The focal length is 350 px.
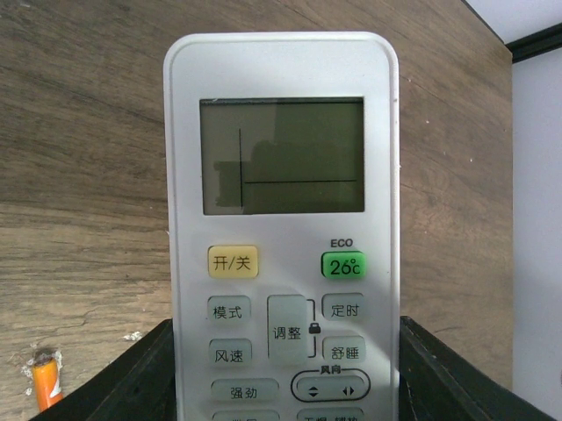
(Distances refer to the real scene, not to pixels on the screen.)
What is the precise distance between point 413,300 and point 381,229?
12.98 inches

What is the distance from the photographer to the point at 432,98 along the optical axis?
0.421m

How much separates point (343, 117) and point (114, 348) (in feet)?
0.612

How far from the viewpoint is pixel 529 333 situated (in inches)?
21.55

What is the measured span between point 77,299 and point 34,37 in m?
0.140

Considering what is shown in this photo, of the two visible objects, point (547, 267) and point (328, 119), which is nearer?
point (328, 119)

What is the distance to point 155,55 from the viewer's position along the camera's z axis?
0.216m

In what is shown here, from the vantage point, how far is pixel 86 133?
7.48 inches

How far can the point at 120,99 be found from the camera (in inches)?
7.95

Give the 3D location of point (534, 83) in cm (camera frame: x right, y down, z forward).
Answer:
(44.5, -23.1, 60.5)

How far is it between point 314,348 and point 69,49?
205mm

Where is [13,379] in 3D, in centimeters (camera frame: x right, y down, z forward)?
(-13.2, 8.1, 16.5)

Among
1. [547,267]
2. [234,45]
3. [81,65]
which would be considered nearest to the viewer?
[234,45]

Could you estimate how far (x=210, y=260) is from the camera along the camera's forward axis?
7.9 centimetres

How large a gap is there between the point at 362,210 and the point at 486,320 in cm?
50.7

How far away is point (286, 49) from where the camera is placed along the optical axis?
7.7cm

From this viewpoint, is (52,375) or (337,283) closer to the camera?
(337,283)

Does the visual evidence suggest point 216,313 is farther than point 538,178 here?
No

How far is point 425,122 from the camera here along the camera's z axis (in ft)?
1.339

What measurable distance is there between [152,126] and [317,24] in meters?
0.186

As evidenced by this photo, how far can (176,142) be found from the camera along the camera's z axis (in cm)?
7.8

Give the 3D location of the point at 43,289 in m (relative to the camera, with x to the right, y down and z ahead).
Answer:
(-0.124, 0.039, 0.174)

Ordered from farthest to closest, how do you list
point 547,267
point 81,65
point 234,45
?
point 547,267
point 81,65
point 234,45
